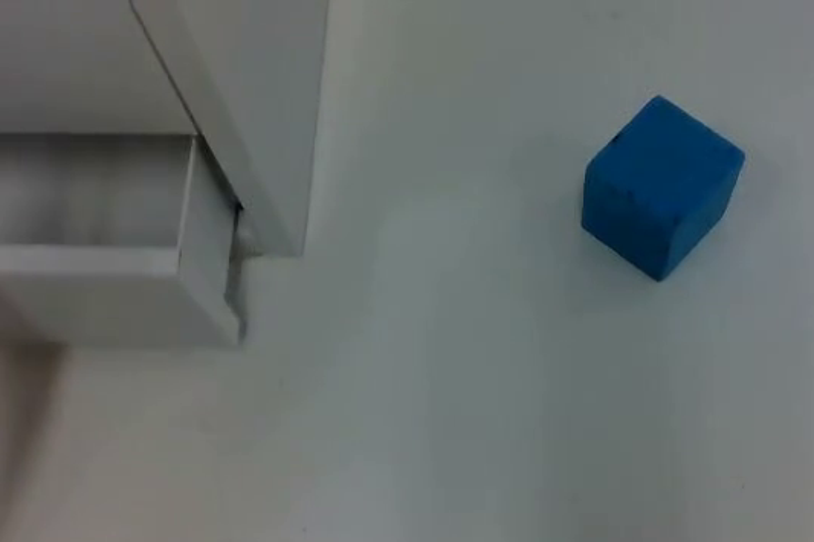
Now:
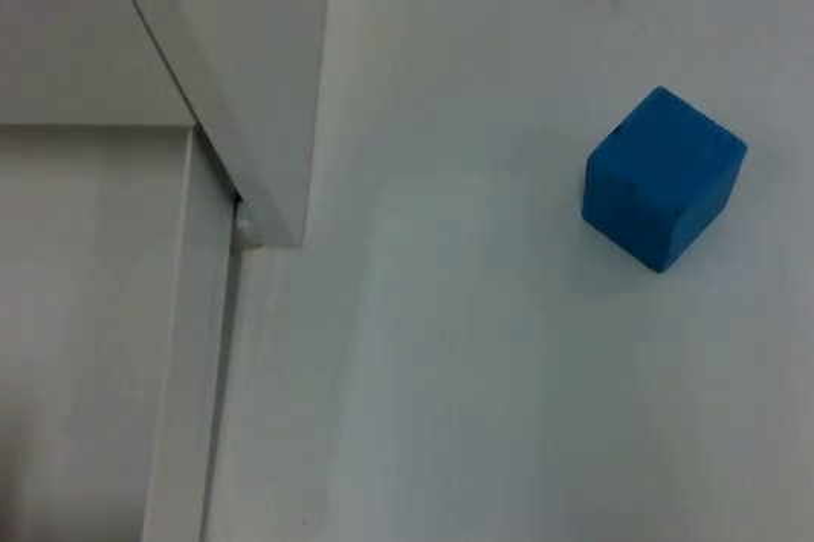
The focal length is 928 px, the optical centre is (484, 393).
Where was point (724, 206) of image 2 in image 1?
[723, 215]
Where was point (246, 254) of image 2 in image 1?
[246, 262]
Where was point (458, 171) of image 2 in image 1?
[458, 180]
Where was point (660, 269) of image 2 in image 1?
[659, 277]
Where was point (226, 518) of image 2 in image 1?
[226, 525]
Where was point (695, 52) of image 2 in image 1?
[694, 62]
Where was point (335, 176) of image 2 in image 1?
[335, 185]
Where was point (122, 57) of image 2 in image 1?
[124, 66]
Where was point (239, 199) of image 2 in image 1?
[240, 207]
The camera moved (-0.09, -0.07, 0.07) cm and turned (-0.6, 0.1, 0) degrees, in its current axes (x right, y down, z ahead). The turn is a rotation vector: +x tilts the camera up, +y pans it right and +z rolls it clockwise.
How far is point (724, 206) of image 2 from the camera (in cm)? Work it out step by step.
Match in image 1: (723, 215)
Lens distortion: small
Corrected for the turn = (723, 215) rotated by (0.6, -0.1, 0) degrees = (722, 205)
Parallax in x = 722 - 724 = -2 px, too small to triangulate
Depth by eye ≈ 45.1 cm
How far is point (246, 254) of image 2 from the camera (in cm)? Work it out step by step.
Match in image 1: (246, 262)
Lens distortion: small
Corrected for the turn = (246, 262) rotated by (0.6, -0.1, 0) degrees = (244, 252)
Parallax in x = 244 - 246 = -2 px, too small to triangulate
Depth by eye ≈ 45.5 cm
